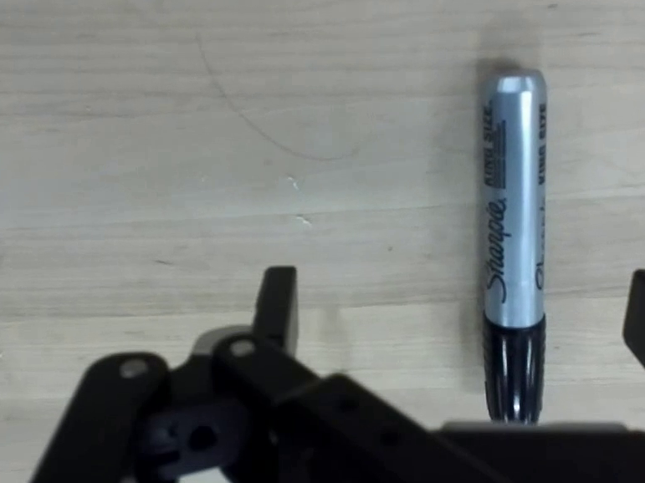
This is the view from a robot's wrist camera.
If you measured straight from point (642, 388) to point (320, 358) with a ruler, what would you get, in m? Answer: It's about 0.136 m.
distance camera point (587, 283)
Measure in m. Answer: Depth: 0.237 m.
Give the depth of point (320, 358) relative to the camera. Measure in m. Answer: I'd estimate 0.264 m.
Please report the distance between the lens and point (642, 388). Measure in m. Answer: Somewhere near 0.255 m.
